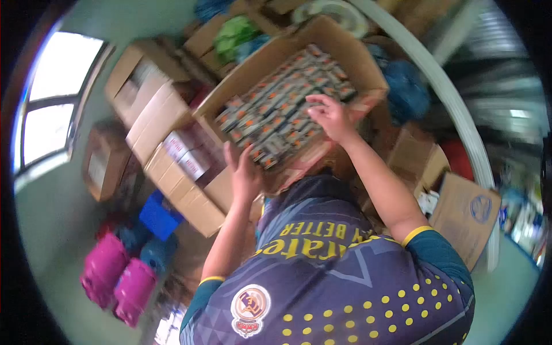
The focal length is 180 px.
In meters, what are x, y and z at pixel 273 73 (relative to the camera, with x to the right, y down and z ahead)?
(-0.048, -0.423, 0.632)

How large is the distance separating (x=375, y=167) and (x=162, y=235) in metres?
1.436

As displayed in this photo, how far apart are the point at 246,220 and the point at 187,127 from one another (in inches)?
16.80

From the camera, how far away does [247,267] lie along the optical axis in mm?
229

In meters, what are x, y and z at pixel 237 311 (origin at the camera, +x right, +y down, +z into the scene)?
(-0.060, 0.169, 0.170)

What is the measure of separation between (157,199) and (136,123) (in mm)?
683

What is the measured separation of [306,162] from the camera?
53.4 cm

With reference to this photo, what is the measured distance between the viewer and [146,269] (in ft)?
3.470

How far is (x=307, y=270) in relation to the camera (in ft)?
0.706

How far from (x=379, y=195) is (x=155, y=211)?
4.553 ft

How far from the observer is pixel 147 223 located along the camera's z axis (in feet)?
3.642

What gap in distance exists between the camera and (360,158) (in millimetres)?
383

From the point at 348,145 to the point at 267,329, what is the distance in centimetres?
38.7

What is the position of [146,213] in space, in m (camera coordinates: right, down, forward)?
(-1.124, 0.290, 1.080)

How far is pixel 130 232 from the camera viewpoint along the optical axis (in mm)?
1168

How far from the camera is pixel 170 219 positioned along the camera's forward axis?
1.025 m

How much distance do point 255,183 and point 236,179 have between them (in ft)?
0.186

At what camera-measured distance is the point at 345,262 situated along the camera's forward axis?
8.38 inches
